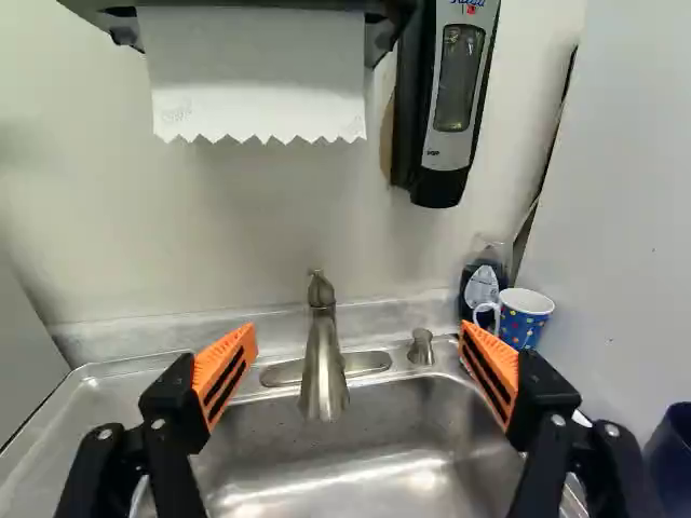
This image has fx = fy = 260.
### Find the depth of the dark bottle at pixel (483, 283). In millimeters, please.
About 529 mm.

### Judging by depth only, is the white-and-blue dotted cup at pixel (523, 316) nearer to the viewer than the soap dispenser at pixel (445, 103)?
no

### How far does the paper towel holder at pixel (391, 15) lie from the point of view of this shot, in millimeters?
Roughly 239 mm.

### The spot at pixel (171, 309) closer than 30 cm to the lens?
no

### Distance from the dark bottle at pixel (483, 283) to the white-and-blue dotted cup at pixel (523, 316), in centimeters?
Around 10.0 cm.

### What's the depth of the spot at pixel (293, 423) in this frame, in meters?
0.486 m or so.

